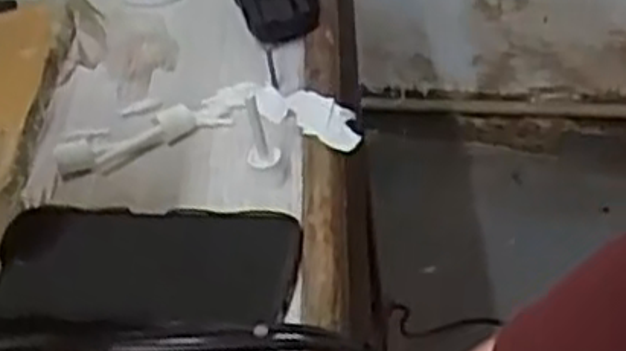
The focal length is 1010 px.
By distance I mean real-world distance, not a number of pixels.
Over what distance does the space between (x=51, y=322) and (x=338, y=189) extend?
175 millimetres

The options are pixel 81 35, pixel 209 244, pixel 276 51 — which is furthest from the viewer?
pixel 276 51

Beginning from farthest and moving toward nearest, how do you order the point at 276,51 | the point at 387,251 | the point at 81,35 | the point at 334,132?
1. the point at 387,251
2. the point at 276,51
3. the point at 334,132
4. the point at 81,35

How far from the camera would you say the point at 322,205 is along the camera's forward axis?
1.862 ft

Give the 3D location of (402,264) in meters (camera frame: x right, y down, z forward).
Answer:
(0.133, 0.131, 1.501)

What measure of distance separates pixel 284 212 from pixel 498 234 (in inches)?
41.53

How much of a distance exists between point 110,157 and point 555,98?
1152 mm

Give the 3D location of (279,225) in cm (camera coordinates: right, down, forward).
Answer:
(-1.8, 2.7, 55.6)

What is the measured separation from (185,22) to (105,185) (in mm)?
181

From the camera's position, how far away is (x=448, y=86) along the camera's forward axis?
1731 millimetres

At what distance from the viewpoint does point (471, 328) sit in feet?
4.78

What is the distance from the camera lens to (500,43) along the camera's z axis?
1.61m

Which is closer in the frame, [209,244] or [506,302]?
[209,244]

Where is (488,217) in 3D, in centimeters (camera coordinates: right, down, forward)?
(27.3, 6.5, 157.3)

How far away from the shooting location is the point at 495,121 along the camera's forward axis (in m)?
1.75

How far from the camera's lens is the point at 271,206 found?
0.57 m

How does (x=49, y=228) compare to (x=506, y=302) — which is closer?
(x=49, y=228)

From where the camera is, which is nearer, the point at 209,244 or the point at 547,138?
the point at 209,244

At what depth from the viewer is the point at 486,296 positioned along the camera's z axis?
5.051 ft

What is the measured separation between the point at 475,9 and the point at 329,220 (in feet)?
3.45

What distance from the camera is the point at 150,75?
2.320 ft

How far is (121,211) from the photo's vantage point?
581mm

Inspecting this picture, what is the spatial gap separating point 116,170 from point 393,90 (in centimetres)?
120.4
